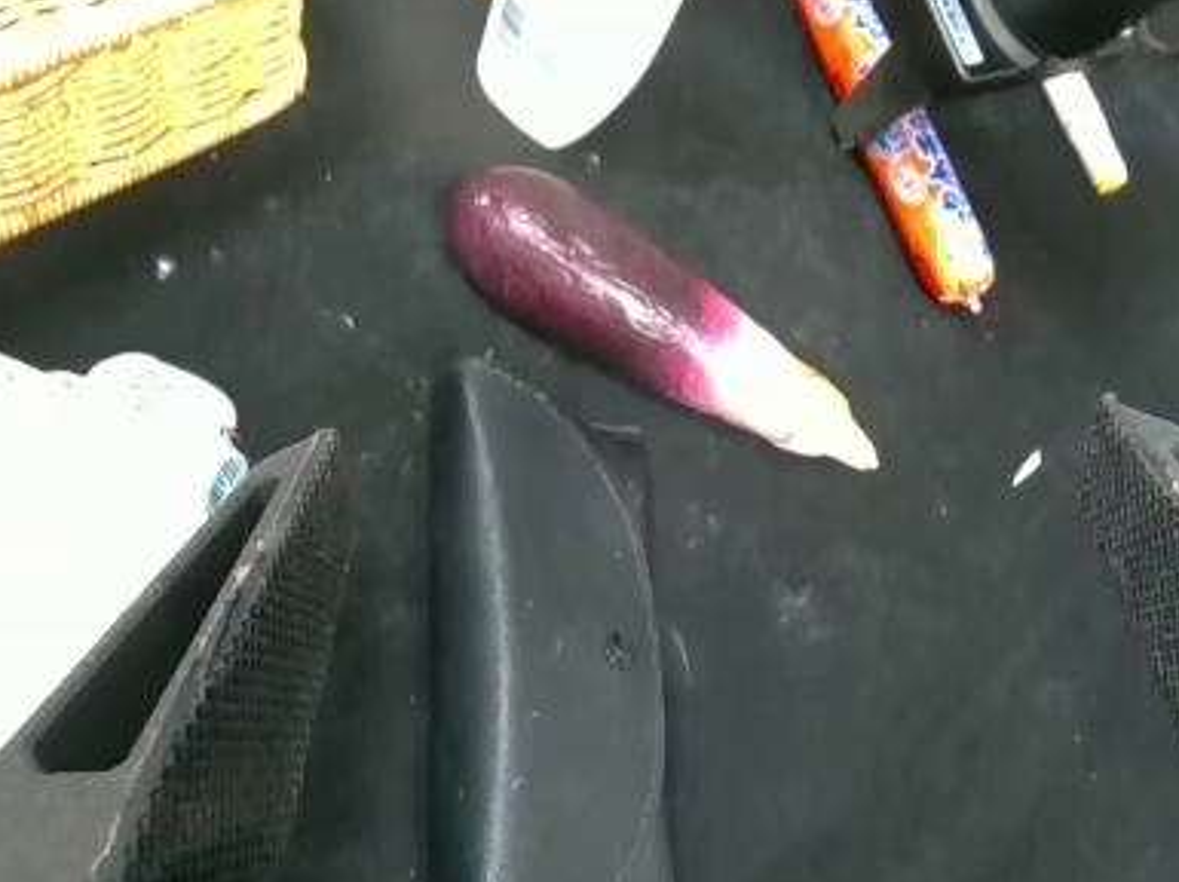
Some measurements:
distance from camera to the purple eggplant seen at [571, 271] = 31.8 cm
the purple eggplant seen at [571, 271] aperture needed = 4.1 cm
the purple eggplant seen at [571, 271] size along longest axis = 17.6 cm
